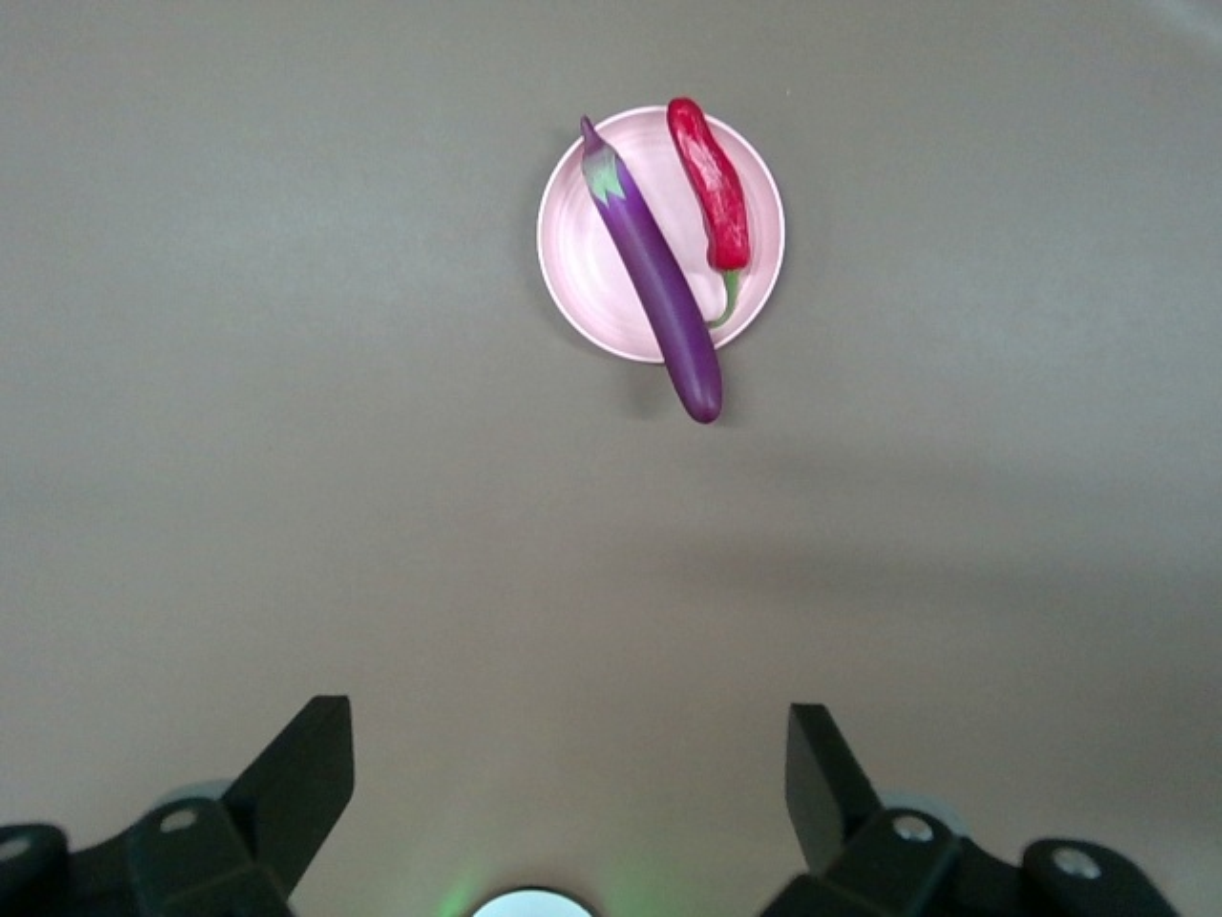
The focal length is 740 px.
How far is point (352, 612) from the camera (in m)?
0.670
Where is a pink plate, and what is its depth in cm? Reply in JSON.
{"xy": [583, 268], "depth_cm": 61.1}
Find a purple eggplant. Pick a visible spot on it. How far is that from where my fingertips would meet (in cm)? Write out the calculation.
Where the fingertips would meet: at (570, 746), depth ≈ 16.4 cm
Purple eggplant: at (659, 281), depth ≈ 56.9 cm
Ahead = object depth - fingertip depth = 56.9 - 16.4 = 40.5 cm
Right of the fingertips ≈ 4.3 cm
Down from the fingertips ≈ -20.4 cm
Total distance = sqrt(ahead^2 + right^2 + down^2) = sqrt(40.5^2 + 4.3^2 + (-20.4)^2) = 45.6 cm
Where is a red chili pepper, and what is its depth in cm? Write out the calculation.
Position in the image: (707, 163)
Opposite edges: (693, 102), (736, 300)
Span in pixels = sqrt((736 - 693)^2 + (300 - 102)^2) = 203 px
Real span ≈ 15.4 cm
Distance = focal length * real span / span in pixels = 740 * 15.4 / 203 = 56.1 cm
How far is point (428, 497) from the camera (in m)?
0.652
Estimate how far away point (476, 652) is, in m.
0.678
